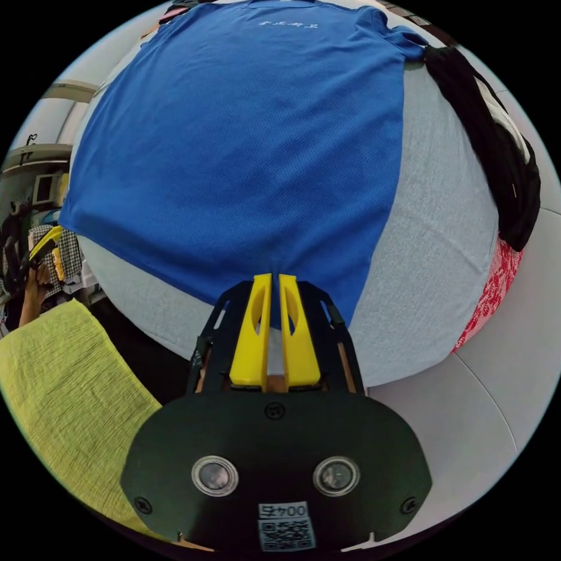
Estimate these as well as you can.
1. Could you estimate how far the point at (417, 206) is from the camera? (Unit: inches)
5.7 inches
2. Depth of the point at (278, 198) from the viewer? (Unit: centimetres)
14.8 centimetres
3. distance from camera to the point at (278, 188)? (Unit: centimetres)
14.4 centimetres
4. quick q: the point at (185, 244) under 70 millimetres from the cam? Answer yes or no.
No
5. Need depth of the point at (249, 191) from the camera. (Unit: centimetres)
14.9 centimetres
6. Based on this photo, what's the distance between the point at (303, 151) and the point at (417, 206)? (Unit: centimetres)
14.2 centimetres
